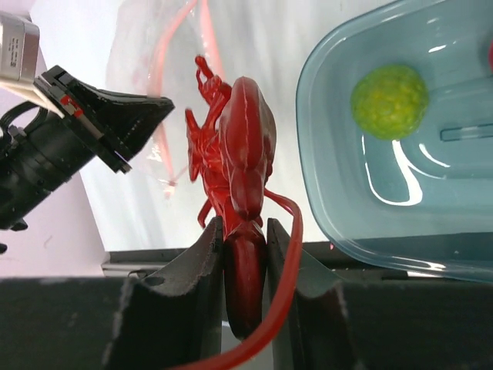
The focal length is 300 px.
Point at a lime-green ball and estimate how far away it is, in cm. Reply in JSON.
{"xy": [389, 100], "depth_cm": 29.8}
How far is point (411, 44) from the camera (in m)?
0.317
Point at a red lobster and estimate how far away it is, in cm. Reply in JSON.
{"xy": [236, 154], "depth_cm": 12.4}
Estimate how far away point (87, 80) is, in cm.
73.0
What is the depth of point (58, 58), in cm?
79.1
